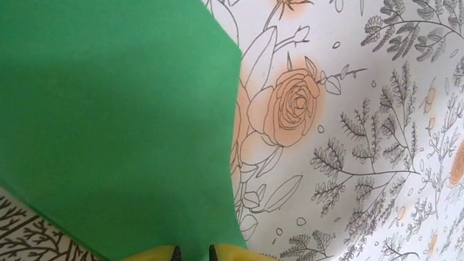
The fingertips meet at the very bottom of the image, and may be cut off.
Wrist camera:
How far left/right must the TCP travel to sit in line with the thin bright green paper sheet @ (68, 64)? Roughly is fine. 1 inch left.
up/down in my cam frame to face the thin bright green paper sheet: Up.
